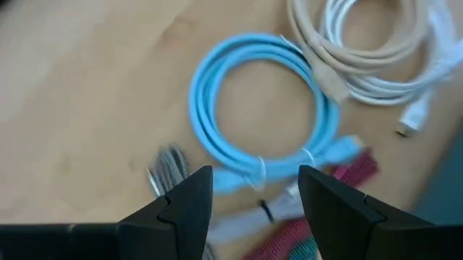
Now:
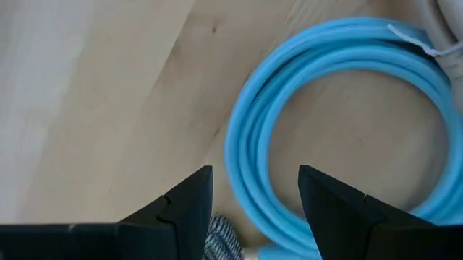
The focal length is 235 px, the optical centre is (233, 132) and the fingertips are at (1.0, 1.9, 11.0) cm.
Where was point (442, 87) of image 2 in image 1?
[308, 71]
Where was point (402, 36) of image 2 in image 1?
[286, 41]
